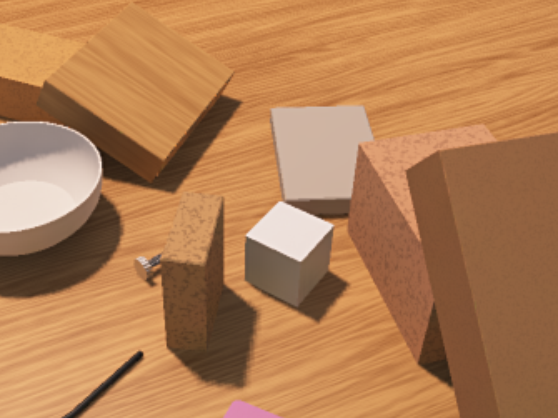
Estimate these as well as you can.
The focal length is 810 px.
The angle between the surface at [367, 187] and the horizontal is 90 deg.
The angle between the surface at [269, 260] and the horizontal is 90 deg.
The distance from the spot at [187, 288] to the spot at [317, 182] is 13.4 centimeters.
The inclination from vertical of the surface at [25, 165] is 47 deg.
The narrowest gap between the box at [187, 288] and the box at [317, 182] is 6.2 centimeters.
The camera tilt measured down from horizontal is 41 deg.
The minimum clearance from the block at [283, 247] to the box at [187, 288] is 1.1 centimeters.
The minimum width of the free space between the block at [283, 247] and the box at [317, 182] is 2.4 centimeters.
